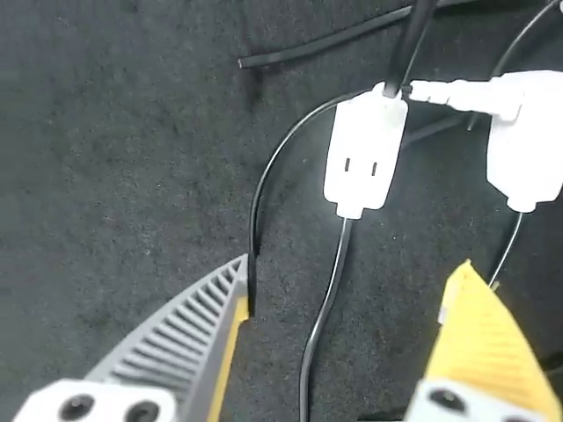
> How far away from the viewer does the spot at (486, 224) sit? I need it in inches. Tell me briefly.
From the lens, the spot at (486, 224) is about 7.7 inches away.
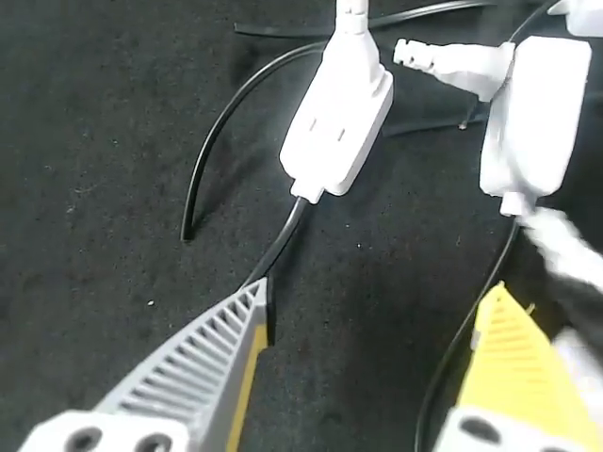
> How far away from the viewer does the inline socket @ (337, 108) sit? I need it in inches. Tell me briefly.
From the lens, the inline socket @ (337, 108) is about 6.4 inches away.
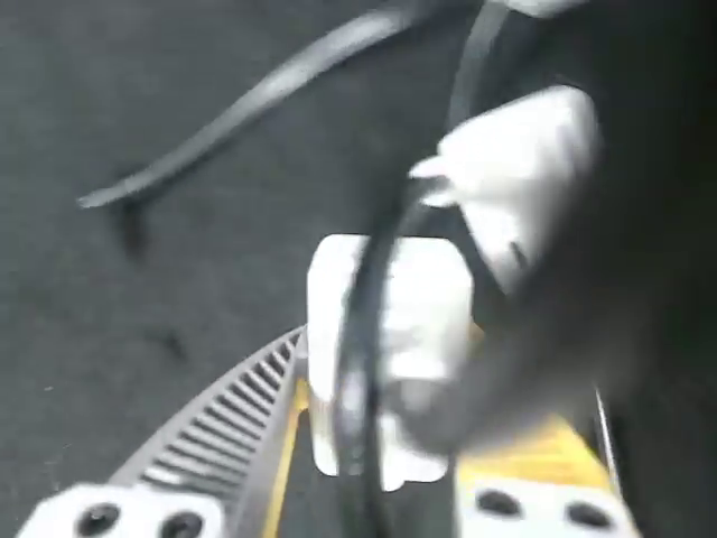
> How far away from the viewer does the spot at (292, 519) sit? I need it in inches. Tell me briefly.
From the lens, the spot at (292, 519) is about 7.0 inches away.
